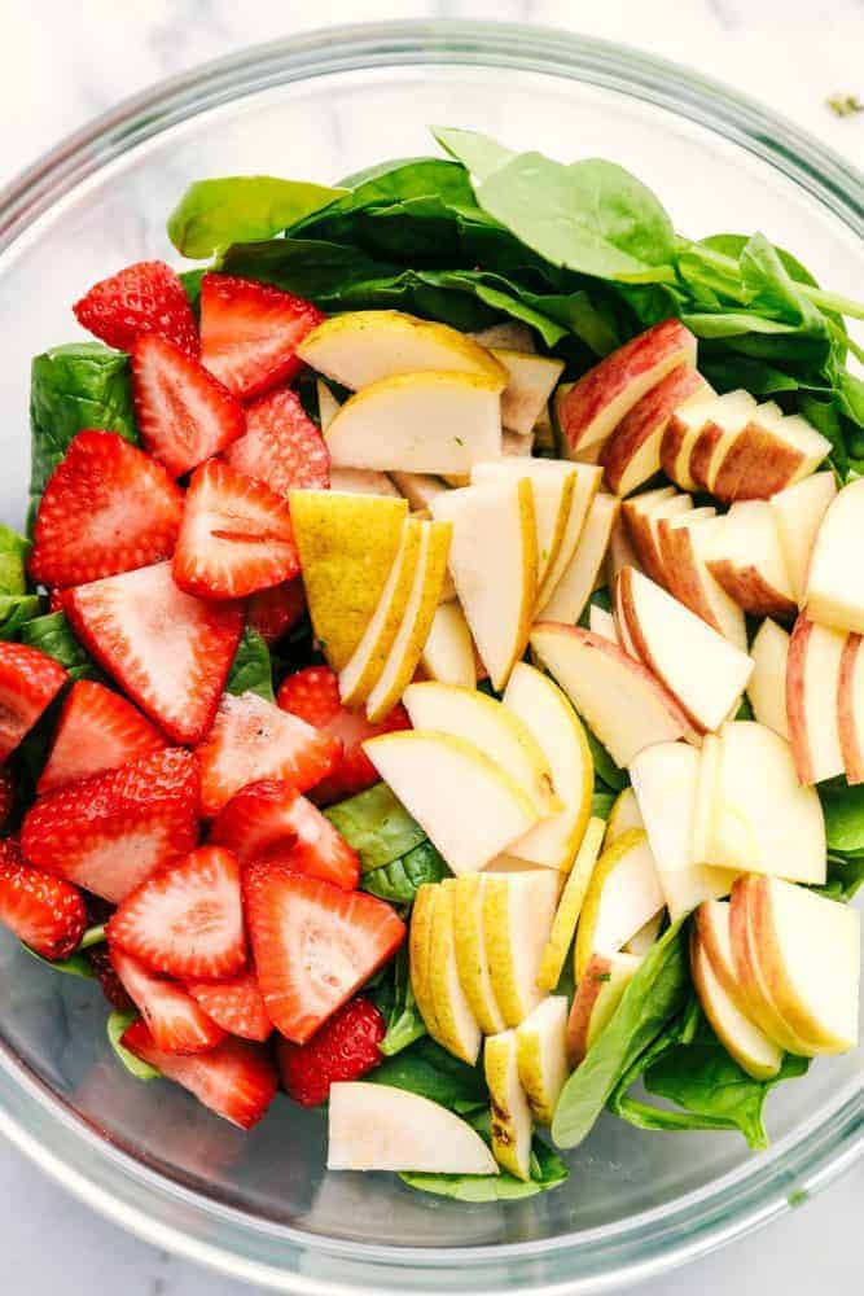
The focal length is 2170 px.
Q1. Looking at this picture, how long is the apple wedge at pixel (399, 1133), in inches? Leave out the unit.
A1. 1.6

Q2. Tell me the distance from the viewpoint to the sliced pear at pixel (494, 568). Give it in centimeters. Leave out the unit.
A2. 52.8

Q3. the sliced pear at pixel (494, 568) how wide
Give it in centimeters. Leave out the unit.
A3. 2.0

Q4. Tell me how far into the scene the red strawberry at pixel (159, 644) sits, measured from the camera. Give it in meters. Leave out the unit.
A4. 0.527

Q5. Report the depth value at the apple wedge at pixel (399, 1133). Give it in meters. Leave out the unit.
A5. 0.523

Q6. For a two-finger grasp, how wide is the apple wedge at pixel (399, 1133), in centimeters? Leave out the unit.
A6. 1.9

